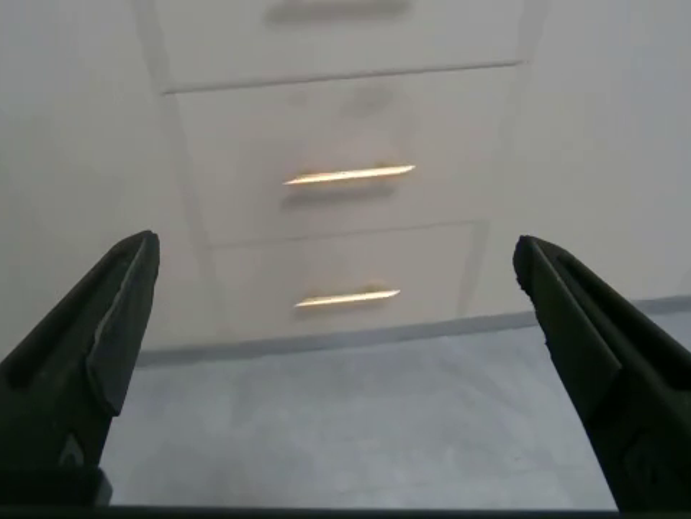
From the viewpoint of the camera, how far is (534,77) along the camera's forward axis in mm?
567

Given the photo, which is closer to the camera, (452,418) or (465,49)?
(465,49)

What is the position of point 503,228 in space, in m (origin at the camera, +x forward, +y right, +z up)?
(0.732, 0.235, 0.047)

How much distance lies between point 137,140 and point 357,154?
265 millimetres

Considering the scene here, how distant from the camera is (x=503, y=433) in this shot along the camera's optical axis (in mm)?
792

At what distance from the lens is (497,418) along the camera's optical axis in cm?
80.7

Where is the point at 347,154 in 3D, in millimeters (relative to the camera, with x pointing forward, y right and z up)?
(592, 1, 131)

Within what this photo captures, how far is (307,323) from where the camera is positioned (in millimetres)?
825

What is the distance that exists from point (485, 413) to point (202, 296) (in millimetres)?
507

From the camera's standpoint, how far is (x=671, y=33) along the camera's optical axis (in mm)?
559

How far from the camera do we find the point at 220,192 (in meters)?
0.60

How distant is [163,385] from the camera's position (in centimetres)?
76.8

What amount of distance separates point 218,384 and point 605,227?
26.72 inches

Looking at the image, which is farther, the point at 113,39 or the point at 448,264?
the point at 448,264

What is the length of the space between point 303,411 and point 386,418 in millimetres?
140

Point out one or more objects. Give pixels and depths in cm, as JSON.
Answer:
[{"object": "grey floor", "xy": [323, 418], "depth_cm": 78.7}]

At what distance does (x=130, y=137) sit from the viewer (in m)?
0.52
